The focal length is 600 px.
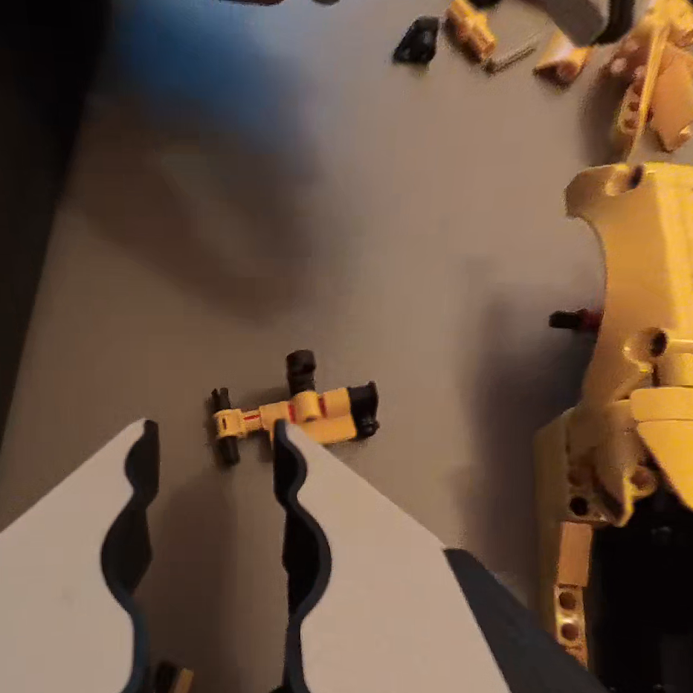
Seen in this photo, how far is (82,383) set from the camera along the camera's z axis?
0.17 meters

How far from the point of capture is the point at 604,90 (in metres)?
0.27

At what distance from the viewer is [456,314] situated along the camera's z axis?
212 millimetres

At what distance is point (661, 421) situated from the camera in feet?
0.49

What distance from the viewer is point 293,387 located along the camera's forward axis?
0.18 m

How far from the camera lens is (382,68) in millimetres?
260

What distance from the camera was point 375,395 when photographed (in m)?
0.17

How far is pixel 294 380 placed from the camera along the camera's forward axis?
0.572 ft

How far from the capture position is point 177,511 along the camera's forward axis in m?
0.16
